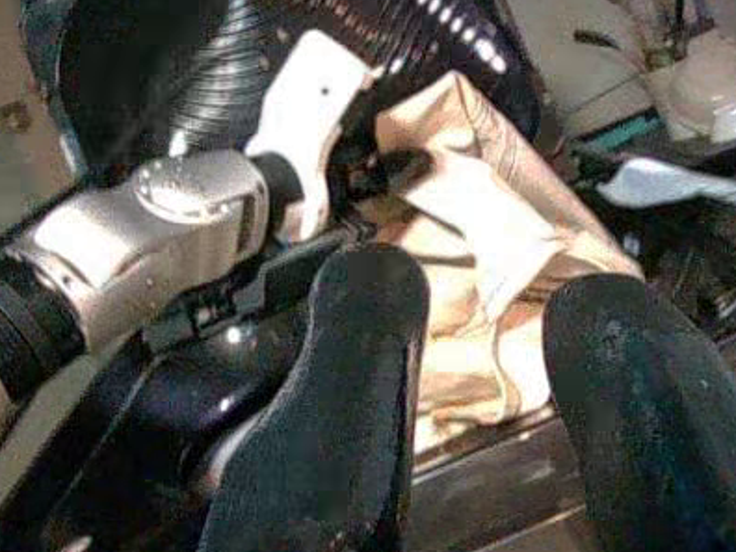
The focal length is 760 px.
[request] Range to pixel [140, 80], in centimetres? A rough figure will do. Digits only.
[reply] 82
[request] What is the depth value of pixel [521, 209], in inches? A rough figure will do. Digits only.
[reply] 18
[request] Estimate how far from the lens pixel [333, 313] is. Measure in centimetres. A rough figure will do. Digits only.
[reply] 9
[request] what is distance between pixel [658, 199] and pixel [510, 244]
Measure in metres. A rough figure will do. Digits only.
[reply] 0.16
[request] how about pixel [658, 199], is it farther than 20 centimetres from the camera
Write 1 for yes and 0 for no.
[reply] 1
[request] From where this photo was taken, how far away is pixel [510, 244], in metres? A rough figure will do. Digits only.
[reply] 0.45
